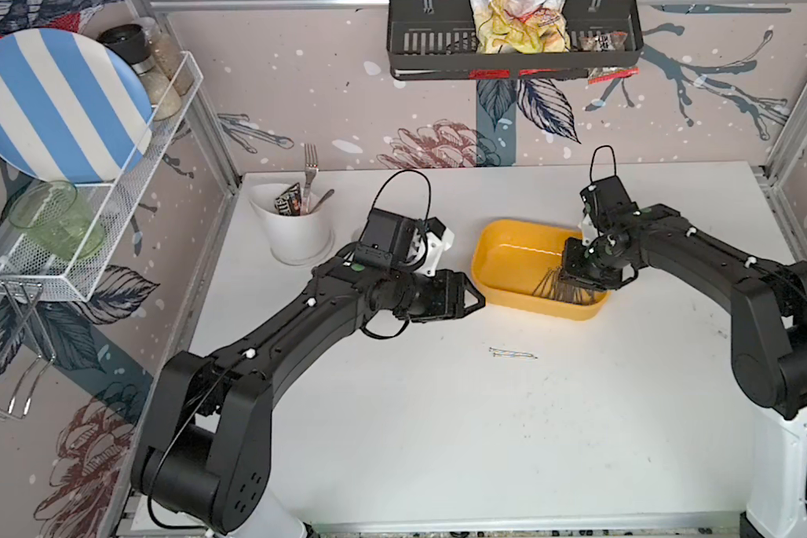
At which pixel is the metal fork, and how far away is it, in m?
(308, 152), 1.073 m
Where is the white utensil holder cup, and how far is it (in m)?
(295, 237), 1.019 m
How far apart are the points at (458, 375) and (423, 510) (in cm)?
20.4
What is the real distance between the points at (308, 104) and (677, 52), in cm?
73.4
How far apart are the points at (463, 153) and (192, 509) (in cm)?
90.2
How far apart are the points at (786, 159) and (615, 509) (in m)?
0.833
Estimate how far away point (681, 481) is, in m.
0.848
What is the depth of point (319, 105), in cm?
116.3
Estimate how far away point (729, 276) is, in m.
0.590
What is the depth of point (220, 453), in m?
0.451
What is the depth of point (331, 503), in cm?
82.2
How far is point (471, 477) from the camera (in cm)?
84.7
